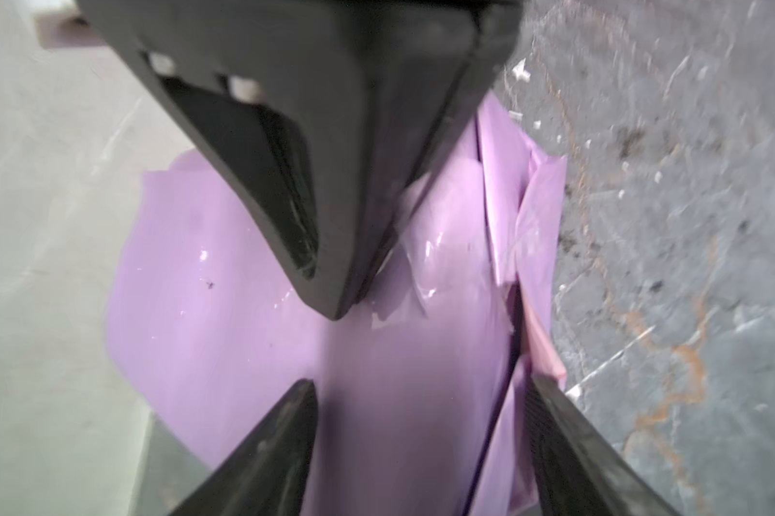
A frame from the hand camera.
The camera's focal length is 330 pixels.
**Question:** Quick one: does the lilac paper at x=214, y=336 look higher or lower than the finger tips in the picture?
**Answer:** In the picture, the lilac paper at x=214, y=336 appears higher than the finger tips.

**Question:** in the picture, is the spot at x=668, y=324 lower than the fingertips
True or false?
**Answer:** False.

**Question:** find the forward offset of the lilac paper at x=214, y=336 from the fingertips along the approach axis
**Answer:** Along the gripper's pointing direction, the lilac paper at x=214, y=336 lies ahead of the fingertips by 3.5cm.

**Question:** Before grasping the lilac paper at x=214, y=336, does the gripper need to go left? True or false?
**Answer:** true

